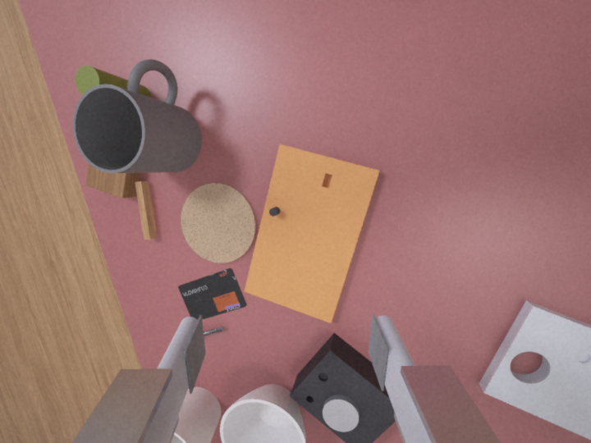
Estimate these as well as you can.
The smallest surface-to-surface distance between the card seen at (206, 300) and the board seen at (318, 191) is 0.009 meters.
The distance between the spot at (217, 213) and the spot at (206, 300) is 0.120 meters.
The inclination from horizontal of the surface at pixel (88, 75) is 0 degrees.
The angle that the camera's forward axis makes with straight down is 16 degrees.
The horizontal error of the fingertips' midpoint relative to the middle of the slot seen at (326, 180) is 0.071 meters.
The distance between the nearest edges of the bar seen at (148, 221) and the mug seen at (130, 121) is 0.024 meters.
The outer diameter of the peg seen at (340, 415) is 0.040 meters.
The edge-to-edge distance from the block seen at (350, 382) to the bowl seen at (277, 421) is 0.009 meters.
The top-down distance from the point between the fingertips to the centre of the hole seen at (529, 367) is 0.234 meters.
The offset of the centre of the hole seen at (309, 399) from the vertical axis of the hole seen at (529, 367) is 0.231 meters.
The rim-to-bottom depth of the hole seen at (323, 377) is 0.004 meters.
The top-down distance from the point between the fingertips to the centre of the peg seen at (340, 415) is 0.184 meters.
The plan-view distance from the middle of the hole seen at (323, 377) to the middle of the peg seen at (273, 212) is 0.191 meters.
